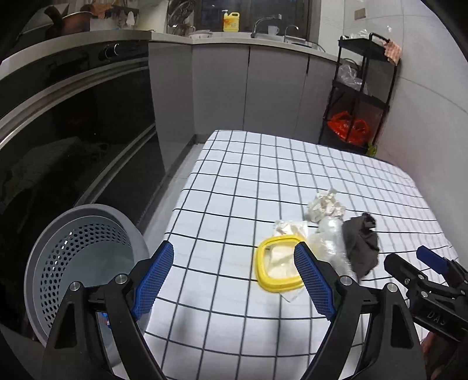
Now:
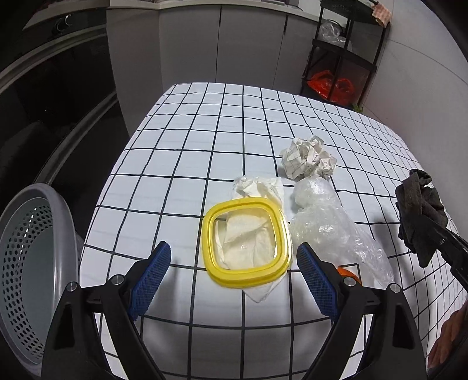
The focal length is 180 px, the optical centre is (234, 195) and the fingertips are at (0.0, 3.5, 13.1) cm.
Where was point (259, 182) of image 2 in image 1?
[292, 225]
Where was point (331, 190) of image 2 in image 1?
[338, 225]
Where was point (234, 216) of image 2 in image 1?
[276, 246]
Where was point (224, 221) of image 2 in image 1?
[269, 250]
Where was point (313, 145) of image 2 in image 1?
[330, 198]
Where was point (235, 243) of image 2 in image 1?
[277, 263]
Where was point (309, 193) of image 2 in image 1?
[323, 225]
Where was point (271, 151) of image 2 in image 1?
[299, 200]
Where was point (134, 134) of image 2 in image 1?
[190, 175]
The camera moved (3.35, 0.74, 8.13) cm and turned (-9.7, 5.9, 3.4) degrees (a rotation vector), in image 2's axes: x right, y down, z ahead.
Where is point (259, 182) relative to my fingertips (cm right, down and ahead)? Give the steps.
In image 1: (292, 225)
Lens distortion: too large to triangulate
Estimated depth ≈ 17.2 cm
Right of the camera = (x - centre x) × depth / focal length = (259 - 234) × 17.2 / 180 = 2.4 cm
Down from the camera = (y - centre y) × depth / focal length = (182 - 195) × 17.2 / 180 = -1.2 cm
From the fingertips = (right, down, depth) - fingertips = (2.4, -1.2, 17.2) - (0.0, 3.5, 13.1) = (2.4, -4.7, 4.1) cm
Would closing now pinch that exact spot? no
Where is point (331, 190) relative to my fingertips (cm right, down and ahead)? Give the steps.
In image 1: (338, 225)
Lens distortion: too large to triangulate
Estimated depth ≈ 15.2 cm
Right of the camera ≈ 9.2 cm
Down from the camera ≈ -0.5 cm
From the fingertips = (right, down, depth) - fingertips = (9.2, -0.5, 15.2) - (0.0, 3.5, 13.1) = (9.2, -4.0, 2.1) cm
Would closing now pinch that exact spot? no
